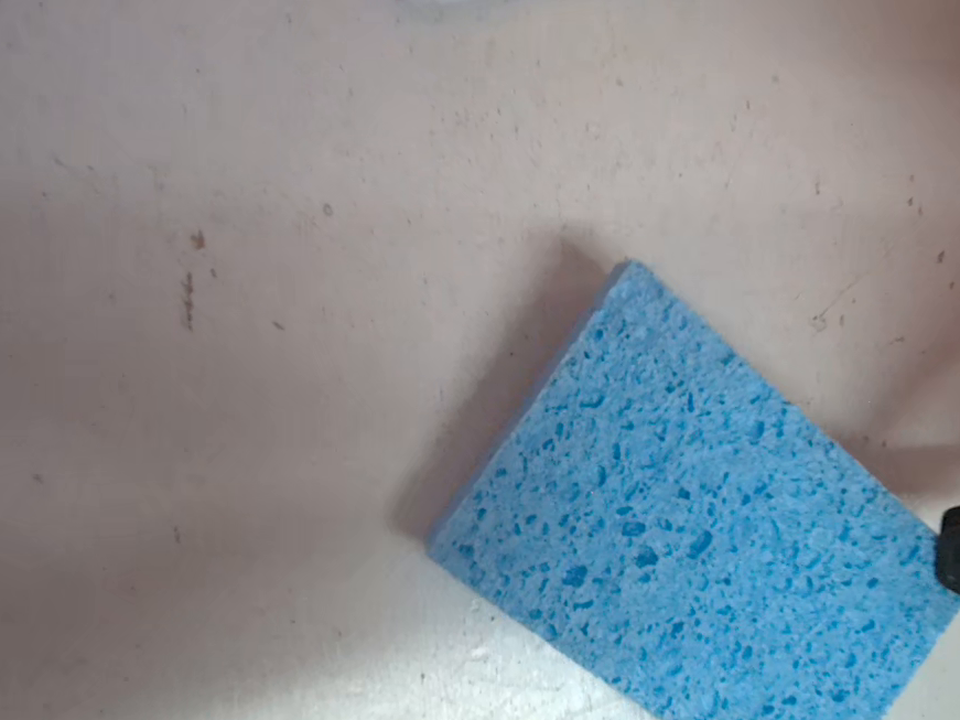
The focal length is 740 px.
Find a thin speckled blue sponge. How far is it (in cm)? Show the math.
Position in the image: (692, 536)
Opposite edges: (612, 688), (806, 416)
Apparent span = sqrt((806 - 612)**2 + (688 - 416)**2) = 334 px
True span ~ 7.5 cm
Depth = focal length * true span / apparent span = 740 * 7.5 / 334 = 16.6 cm
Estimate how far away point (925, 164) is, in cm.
23.1
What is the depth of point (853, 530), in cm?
18.4
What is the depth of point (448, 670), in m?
0.17
